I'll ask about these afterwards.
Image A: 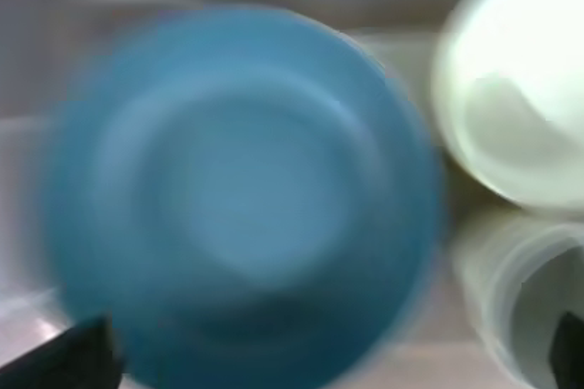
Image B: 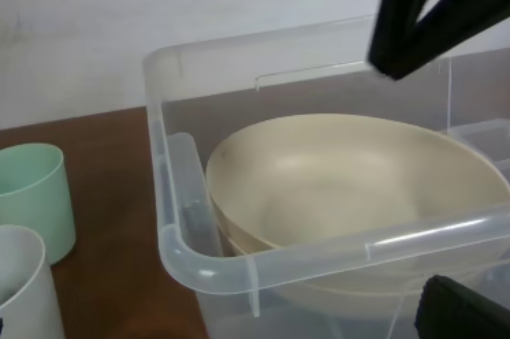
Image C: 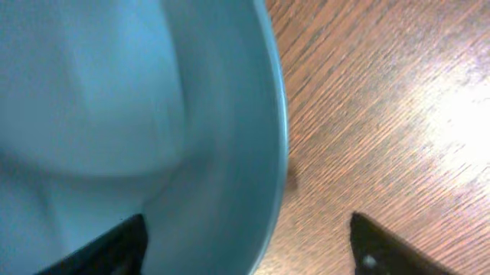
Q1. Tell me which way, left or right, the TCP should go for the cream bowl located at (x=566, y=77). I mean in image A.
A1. Right

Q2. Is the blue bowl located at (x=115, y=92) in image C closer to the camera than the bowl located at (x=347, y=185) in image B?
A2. Yep

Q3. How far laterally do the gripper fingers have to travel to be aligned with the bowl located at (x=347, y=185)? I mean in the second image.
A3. Right: 4.4 inches

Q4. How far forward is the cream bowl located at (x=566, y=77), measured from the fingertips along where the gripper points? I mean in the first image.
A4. 7.8 inches

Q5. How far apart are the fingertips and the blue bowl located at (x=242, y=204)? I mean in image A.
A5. 7.7 inches

